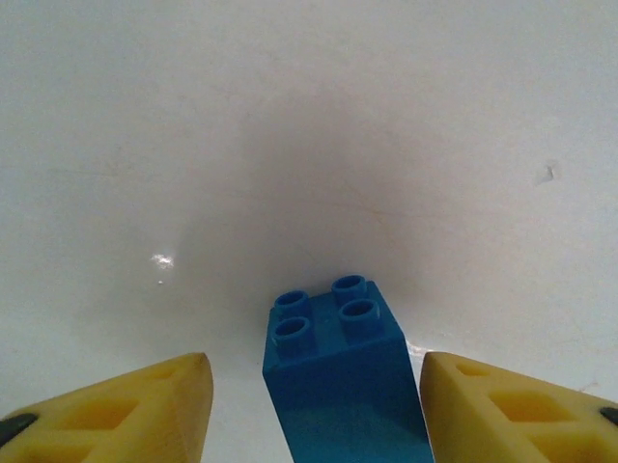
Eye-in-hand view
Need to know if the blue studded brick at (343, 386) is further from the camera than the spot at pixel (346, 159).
no

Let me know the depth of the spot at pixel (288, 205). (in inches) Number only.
4.1

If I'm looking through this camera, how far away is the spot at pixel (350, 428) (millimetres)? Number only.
84

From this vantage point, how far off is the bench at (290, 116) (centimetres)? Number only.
9.8

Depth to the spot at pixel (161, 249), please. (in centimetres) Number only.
10.5

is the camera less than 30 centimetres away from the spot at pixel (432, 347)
yes

